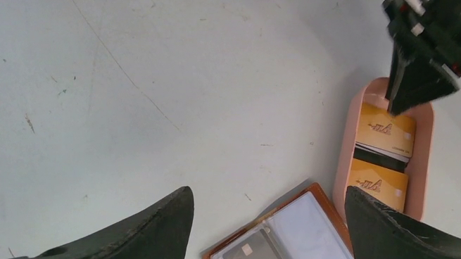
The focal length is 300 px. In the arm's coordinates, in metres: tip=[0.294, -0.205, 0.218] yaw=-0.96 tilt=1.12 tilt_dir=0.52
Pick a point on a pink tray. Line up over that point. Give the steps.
Pink tray: pixel (370, 95)
Spot straight below the gripper: (237, 211)
Offset right in the image: about 0.169 m
Offset up in the image: about 0.149 m
Image right, in the arm's axes = (cos(yaw), sin(yaw)) = (cos(-0.96), sin(-0.96)) = (0.574, -0.819)
Image up, in the arm's axes = (-sin(yaw), cos(yaw)) = (0.819, 0.574)
Move = offset right * image right + offset up * image up = 0.169 * (0.574, -0.819) + 0.149 * (0.819, 0.574) = (0.219, -0.053) m
Goal = tip + move = (0.294, -0.205) + (0.219, -0.053) = (0.513, -0.258) m
Distance to move = sqrt(0.219^2 + (-0.053)^2) = 0.225 m
Lined up before moving (within 0.02 m)? 0.225 >= 0.02, so no
